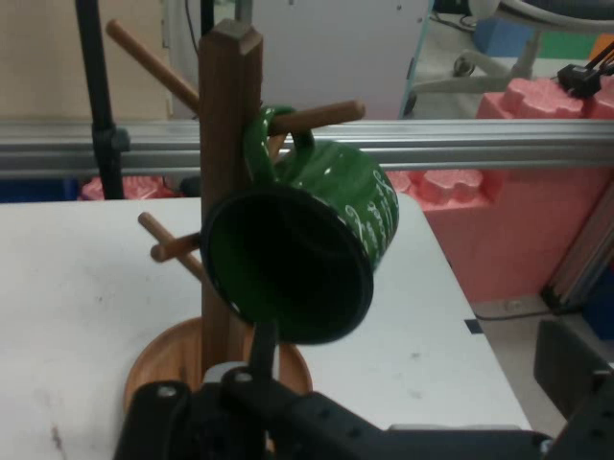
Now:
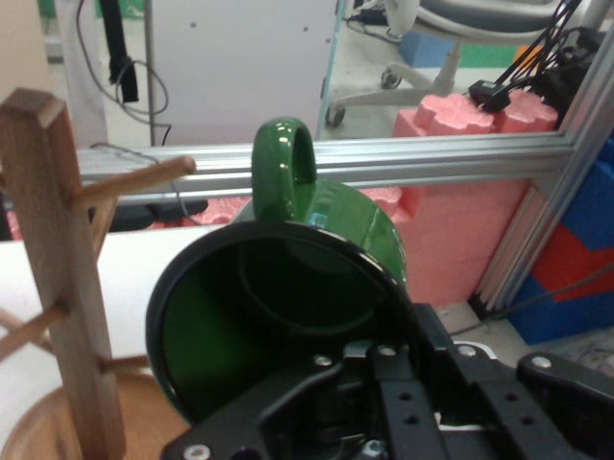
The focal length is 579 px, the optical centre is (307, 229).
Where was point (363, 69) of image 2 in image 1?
[435, 57]
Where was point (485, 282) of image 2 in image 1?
[561, 274]
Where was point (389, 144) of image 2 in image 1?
[476, 124]
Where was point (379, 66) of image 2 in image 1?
[452, 54]
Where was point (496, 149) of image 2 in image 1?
[586, 133]
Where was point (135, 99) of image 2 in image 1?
hidden
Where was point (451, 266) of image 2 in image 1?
[526, 255]
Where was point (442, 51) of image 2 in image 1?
[520, 39]
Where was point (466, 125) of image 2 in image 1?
[555, 108]
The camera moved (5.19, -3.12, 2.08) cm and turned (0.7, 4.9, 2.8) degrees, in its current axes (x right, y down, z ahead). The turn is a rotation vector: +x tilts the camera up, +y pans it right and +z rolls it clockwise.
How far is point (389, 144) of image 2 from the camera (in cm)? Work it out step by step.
In image 1: (476, 124)
Lens distortion: small
Without the rotation = (476, 124) rotated by (-0.7, -4.9, -2.8) degrees = (418, 127)
Parallax in x = 418 - 389 = 29 px
Pixels from centre = 418 - 307 = 111 px
Depth = (focal length * move right - pixels from centre * move ahead) / parallax = (579 * 5.19 - 111 * 2.08) / 29 = (3005.01 - 230.88) / 29 = 2774.13 / 29 = 95.7 cm
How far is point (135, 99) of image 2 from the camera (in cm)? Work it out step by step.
In image 1: hidden, so can't triangulate
Estimated depth ~ 125.8 cm
